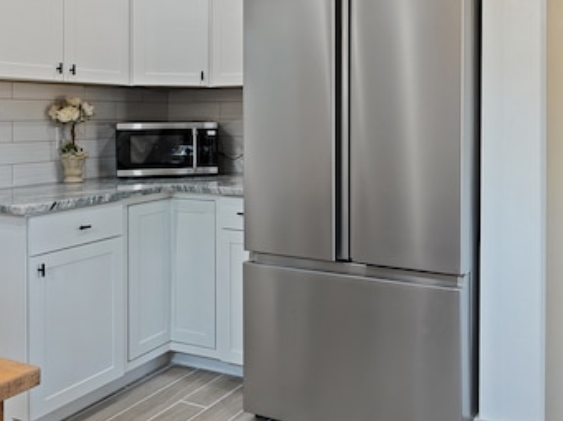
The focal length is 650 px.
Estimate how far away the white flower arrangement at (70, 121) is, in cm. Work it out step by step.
Opposite edges: (70, 96), (70, 154)
Actual span ~ 30.1 cm
Span in the image = 154 - 96 = 58 px
Distance = focal length * actual span / span in the image = 650 * 30.1 / 58 = 337.3 cm
